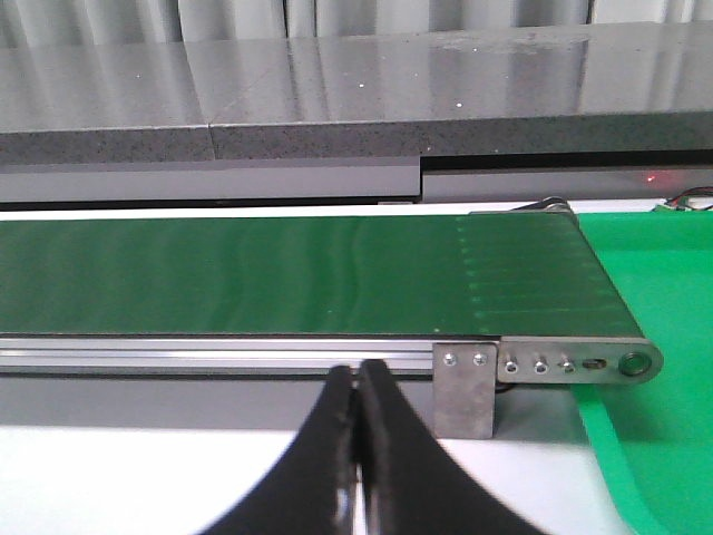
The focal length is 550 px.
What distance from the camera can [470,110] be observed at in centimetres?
57.1

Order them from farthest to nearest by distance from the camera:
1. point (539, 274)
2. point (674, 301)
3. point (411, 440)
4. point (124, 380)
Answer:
point (674, 301), point (124, 380), point (539, 274), point (411, 440)

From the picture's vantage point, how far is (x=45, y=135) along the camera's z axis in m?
0.59

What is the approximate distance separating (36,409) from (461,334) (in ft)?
0.92

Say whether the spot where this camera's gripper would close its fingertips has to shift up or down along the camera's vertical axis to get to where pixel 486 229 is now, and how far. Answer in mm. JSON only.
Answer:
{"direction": "up", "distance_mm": 50}

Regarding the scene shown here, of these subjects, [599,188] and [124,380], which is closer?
[124,380]

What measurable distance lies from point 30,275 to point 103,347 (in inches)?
4.12

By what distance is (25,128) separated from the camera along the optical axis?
59.9 cm

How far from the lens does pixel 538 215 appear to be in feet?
1.34

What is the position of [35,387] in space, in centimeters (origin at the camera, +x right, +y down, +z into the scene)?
(-21.8, 9.1, 37.9)

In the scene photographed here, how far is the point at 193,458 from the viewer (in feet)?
1.05

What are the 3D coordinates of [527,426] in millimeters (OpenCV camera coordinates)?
(103, 102, 327)

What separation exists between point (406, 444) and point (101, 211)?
633 millimetres

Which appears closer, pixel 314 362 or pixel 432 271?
pixel 314 362

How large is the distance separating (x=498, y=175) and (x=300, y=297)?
340mm

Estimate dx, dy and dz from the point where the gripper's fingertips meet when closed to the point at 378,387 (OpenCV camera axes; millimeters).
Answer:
(2, -8, -17)

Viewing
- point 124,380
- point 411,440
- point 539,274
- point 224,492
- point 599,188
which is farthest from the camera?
point 599,188

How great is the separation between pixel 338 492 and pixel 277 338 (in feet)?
0.77

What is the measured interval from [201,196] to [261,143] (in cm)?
10.5

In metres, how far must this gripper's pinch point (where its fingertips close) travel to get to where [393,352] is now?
0.18

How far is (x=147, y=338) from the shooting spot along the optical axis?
30.8 cm

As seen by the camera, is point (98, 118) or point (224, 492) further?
point (98, 118)

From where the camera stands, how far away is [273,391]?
1.196ft

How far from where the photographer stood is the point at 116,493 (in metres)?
0.30

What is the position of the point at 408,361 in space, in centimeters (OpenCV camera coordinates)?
(3.0, 5.8, 29.9)

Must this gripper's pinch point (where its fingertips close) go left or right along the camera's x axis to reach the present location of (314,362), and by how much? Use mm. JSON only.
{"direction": "left", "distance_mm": 24}

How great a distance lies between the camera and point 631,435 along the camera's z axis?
0.31 meters
